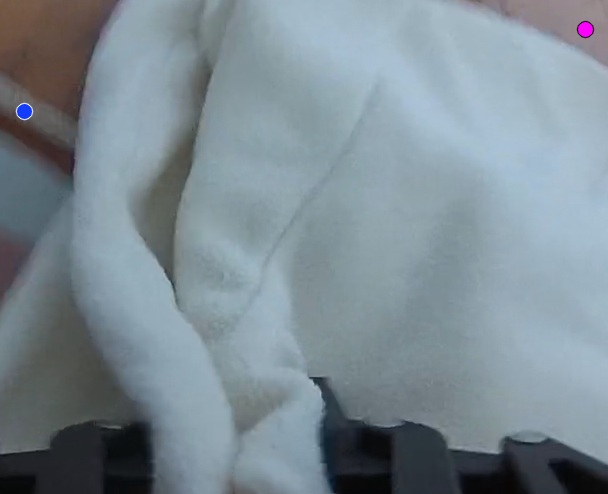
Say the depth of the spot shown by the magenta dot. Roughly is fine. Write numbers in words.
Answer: six hundred fifteen millimetres
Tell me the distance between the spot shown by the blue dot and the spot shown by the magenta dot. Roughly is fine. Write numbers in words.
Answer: five hundred eighty-two millimetres
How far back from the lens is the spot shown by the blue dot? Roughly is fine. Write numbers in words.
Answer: two hundred thirty-four millimetres
